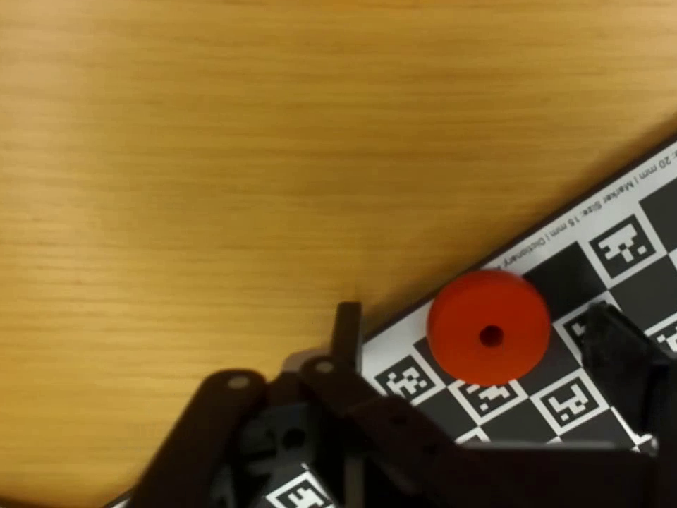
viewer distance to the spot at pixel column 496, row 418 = 17.2 cm.
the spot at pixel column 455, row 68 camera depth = 13.8 cm.
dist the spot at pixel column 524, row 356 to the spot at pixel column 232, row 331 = 9.3 cm.
